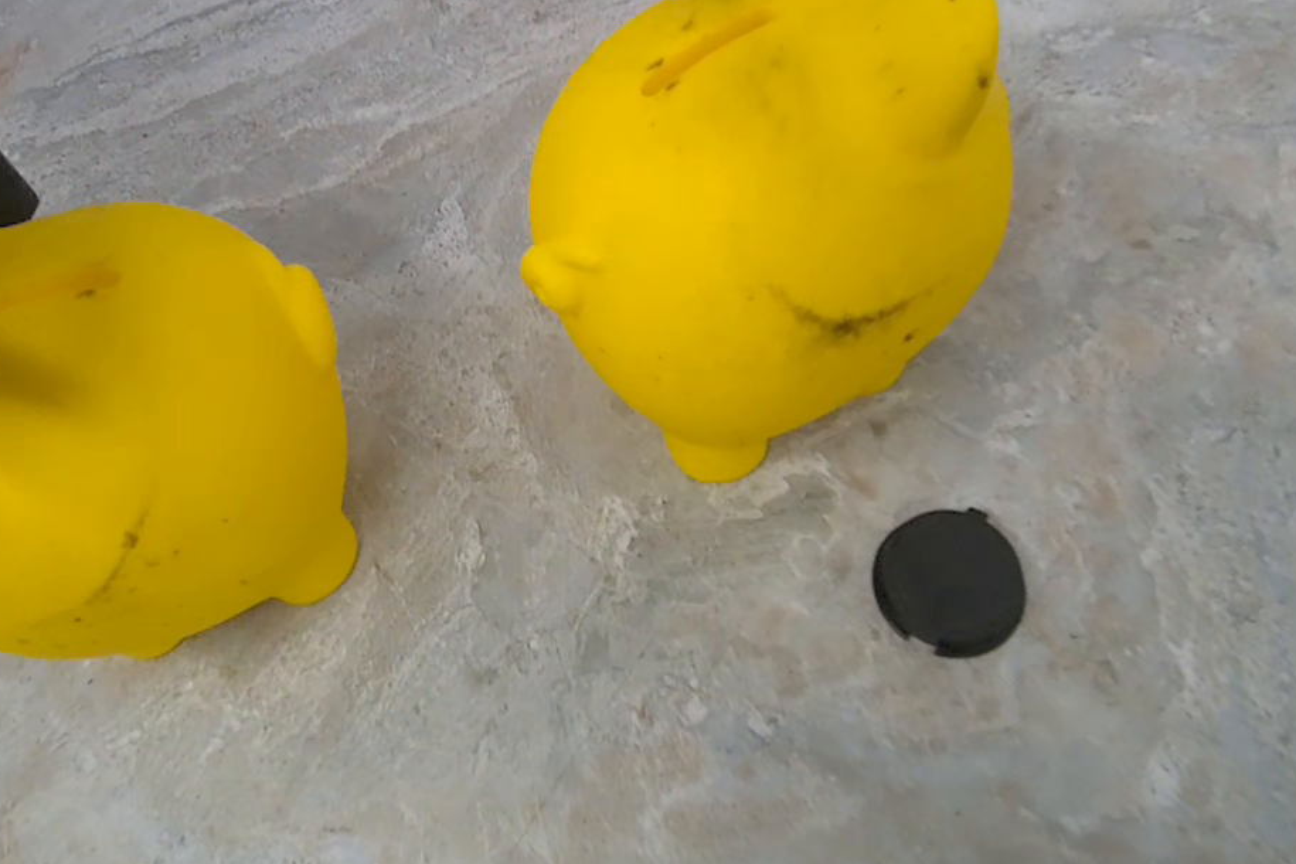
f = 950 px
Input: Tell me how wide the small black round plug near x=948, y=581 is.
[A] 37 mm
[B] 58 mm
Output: A
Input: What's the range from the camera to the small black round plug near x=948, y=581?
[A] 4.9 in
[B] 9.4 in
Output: B
